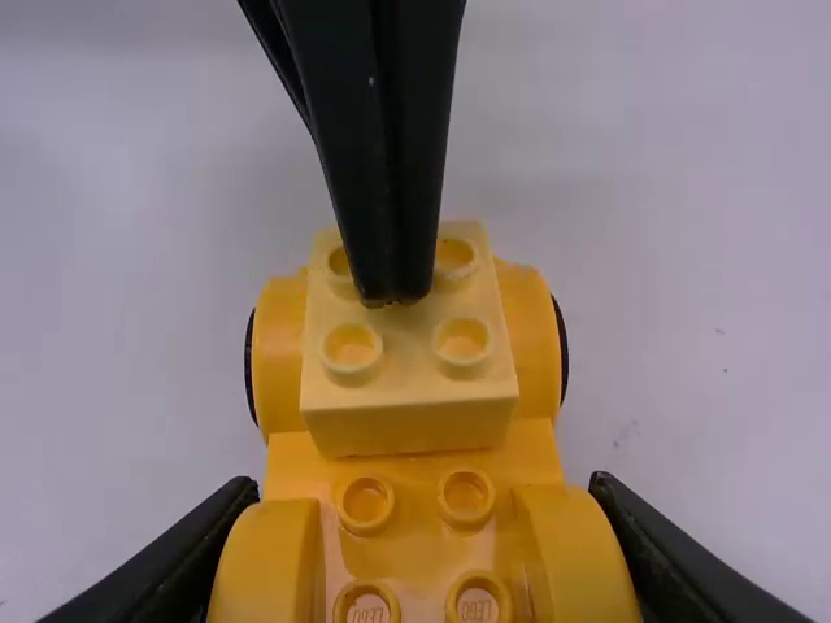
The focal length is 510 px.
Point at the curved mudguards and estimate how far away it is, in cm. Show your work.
Pixel: (266, 571)
Edges: (220, 560), (321, 560)
Span in pixels = 321 - 220 = 101 px
Real span ≈ 1.4 cm
Distance from the camera = focal length × real span / span in pixels = 510 × 1.4 / 101 = 7.1 cm
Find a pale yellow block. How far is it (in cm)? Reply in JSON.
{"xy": [409, 375], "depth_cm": 7.4}
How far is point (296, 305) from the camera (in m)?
0.089
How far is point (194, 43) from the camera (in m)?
0.224
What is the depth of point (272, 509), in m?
0.074
